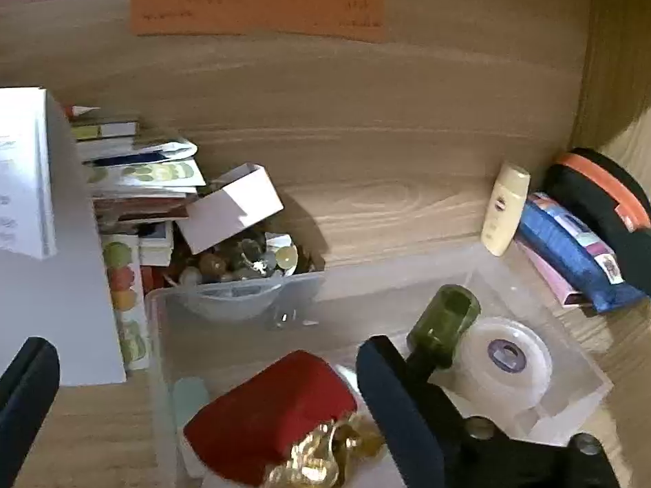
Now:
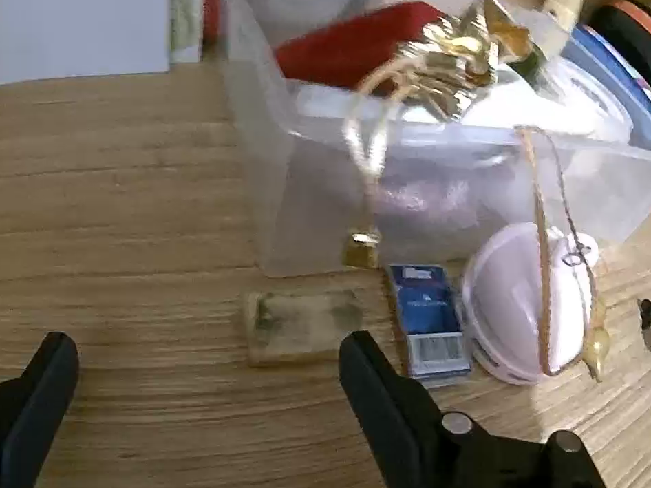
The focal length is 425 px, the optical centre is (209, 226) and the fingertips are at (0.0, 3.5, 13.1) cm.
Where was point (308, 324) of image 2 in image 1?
out of view
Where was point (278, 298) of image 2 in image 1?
out of view
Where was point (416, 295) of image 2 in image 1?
out of view
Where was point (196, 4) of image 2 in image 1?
[142, 327]
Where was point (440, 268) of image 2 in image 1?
out of view
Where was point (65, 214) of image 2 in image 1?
out of view
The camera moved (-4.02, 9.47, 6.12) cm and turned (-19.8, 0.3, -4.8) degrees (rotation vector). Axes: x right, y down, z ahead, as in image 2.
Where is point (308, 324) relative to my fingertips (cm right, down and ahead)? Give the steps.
Match in image 1: out of view, so can't triangulate
Depth ~ 13.2 cm
Right of the camera ~ 3.2 cm
Down from the camera ~ 3.2 cm
From the fingertips = (right, down, depth) - fingertips = (3.2, 3.2, 13.2) - (0.0, 3.5, 13.1) = (3.2, -0.3, 0.1) cm
If I closed now, would that point be between the fingertips? maybe
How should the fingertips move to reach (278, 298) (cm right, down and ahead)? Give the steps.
Match in image 1: out of view, so can't triangulate
Depth ~ 13.8 cm
Right of the camera = (x - centre x) * depth / focal length = (278 - 209) * 13.8 / 425 = 2.2 cm
Down from the camera = (y - centre y) * depth / focal length = (298 - 226) * 13.8 / 425 = 2.3 cm
From the fingertips = (right, down, depth) - fingertips = (2.2, 2.3, 13.8) - (0.0, 3.5, 13.1) = (2.2, -1.2, 0.7) cm
If I closed now, would that point be between the fingertips? maybe
